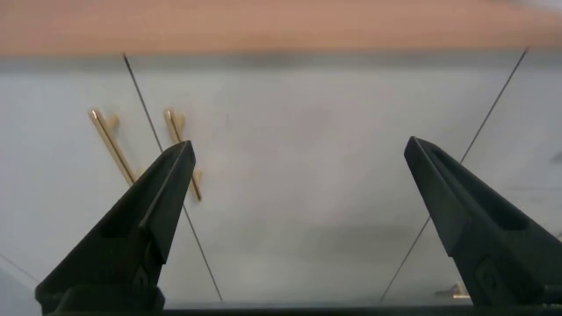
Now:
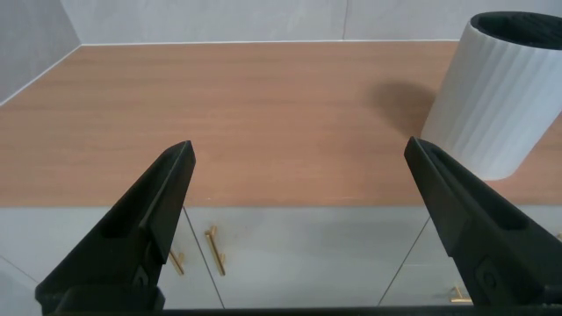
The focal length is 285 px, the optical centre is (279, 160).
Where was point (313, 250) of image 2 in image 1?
[323, 154]
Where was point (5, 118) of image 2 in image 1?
out of view
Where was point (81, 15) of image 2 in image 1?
out of view
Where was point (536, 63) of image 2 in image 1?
out of view
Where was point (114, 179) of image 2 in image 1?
[14, 18]
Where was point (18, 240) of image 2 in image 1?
out of view
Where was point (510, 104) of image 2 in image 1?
out of view
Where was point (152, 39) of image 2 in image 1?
out of view
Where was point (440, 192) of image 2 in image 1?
on the gripper
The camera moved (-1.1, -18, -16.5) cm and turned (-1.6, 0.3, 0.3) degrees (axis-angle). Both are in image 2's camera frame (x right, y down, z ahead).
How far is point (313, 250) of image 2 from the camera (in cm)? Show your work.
Same point in image 1: (323, 154)
Lens distortion: small
Without the rotation = (323, 154) rotated by (1.6, -0.3, -0.3) degrees = (321, 146)
Shift in y = 146 − 250 = -104 px
Pixels from centre = 146 − 160 = -14 px
Depth = (focal length × move down − pixels from centre × move ahead) / shift = (285 × (-18) − (-14) × (-16.5)) / (-104) = (-5130 − 231) / (-104) = -5361 / (-104) = 51.5 cm
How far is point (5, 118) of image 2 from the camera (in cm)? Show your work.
Same point in image 1: out of view, so can't triangulate
Estimated depth ≈ 58.2 cm
